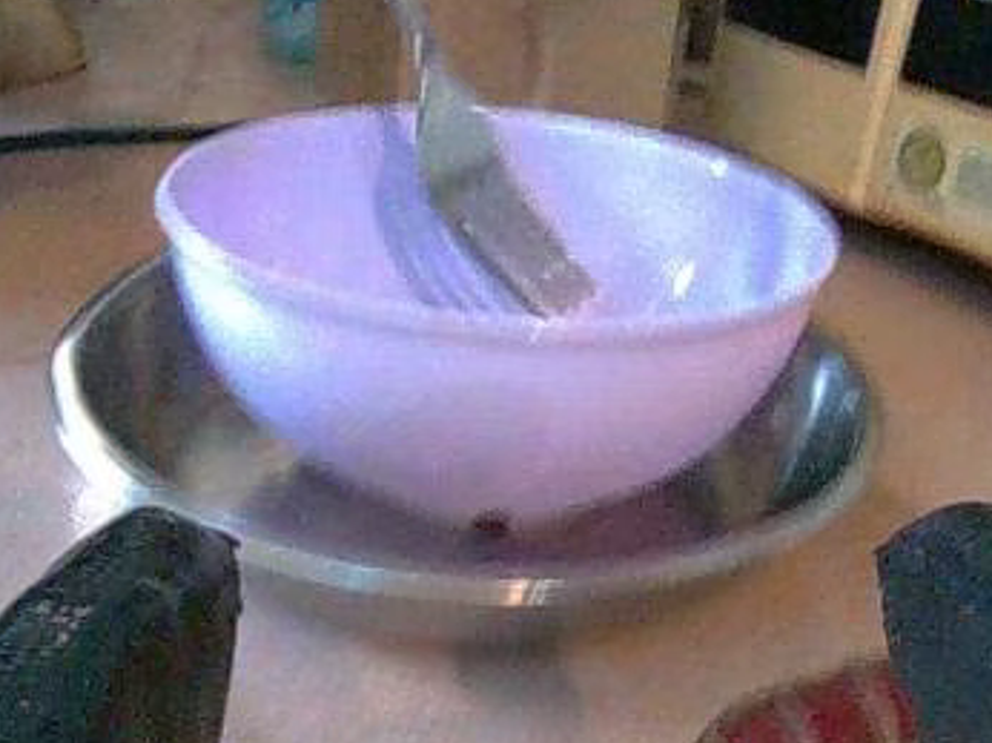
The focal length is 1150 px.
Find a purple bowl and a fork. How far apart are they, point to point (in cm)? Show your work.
Purple bowl: at (460, 414), depth ~ 21.2 cm
Fork: at (480, 199), depth ~ 30.8 cm
Gap across the image ~ 6.2 cm
Depth gap = 30.8 - 21.2 = 9.6 cm
Distance = sqrt(gap across the image**2 + depth gap**2) = sqrt(6.2**2 + 9.6**2) = 11.4 cm
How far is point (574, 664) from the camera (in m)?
0.22
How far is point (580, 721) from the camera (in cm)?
20.9
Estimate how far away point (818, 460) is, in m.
0.24
